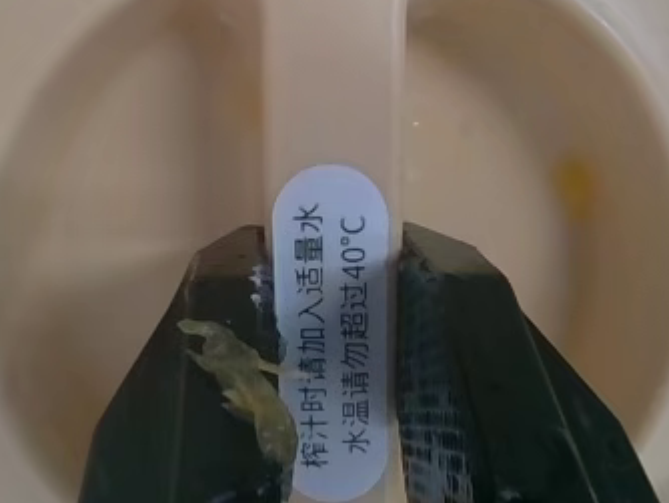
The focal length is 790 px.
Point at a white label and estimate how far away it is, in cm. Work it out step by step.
Position in the image: (327, 309)
Edges: (331, 165), (331, 501)
Size in pixels = 501 - 165 = 336 px
Real size ≈ 4.0 cm
Distance from the camera = focal length · real size / size in pixels = 790 · 4.0 / 336 = 9.4 cm
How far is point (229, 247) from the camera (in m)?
0.088
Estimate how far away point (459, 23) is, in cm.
10.3
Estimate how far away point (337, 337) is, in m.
0.089
